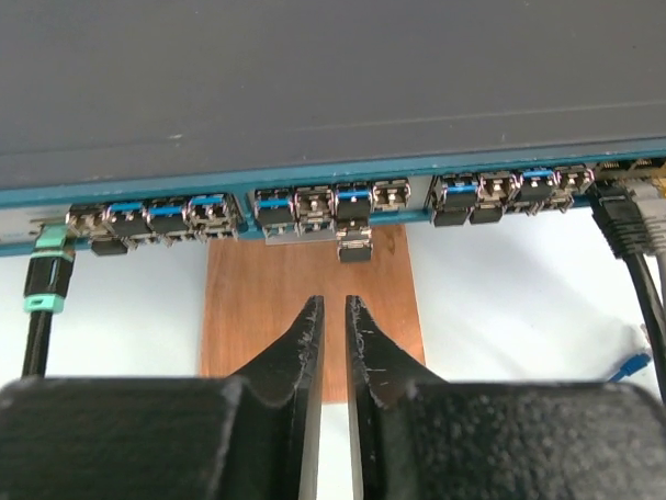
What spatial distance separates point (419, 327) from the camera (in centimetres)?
43.0

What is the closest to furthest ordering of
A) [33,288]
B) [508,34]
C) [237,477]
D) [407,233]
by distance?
[237,477] → [33,288] → [508,34] → [407,233]

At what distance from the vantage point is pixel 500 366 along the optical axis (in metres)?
0.419

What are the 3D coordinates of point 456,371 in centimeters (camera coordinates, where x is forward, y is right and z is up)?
(41.9, 12.3, -12.0)

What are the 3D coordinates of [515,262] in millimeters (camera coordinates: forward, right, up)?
(469, 201, -14)

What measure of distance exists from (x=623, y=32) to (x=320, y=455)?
37.5 centimetres

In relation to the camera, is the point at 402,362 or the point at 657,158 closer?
the point at 402,362

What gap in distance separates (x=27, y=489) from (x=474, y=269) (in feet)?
1.545

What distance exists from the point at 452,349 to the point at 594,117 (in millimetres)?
310

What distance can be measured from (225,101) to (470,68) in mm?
97

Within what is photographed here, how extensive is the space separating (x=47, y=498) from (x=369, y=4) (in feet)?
0.669

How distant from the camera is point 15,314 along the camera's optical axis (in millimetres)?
451

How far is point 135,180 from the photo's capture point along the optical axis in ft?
0.489

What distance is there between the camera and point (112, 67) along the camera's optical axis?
172 millimetres

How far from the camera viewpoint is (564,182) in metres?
0.160

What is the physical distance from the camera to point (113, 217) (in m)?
0.154

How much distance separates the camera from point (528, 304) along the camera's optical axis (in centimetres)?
44.7

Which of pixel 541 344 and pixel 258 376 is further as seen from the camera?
pixel 541 344

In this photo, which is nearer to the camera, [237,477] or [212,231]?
[237,477]

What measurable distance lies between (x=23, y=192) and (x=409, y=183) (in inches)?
5.37

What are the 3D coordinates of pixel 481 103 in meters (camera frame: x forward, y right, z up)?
(0.162, 0.056, 0.055)

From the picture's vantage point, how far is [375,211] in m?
0.181

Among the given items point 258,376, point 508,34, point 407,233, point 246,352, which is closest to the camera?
point 258,376
